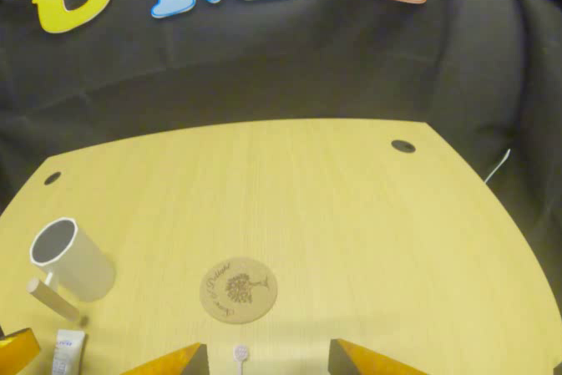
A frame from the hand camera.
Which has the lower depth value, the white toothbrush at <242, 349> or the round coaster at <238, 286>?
The white toothbrush is the nearer one.

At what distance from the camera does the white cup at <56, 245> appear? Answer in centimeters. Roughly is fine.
Estimated at 28cm.

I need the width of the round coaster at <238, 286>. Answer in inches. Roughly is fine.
I'd say 4in.

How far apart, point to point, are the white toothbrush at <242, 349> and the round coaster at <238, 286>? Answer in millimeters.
Somewhere around 87mm.

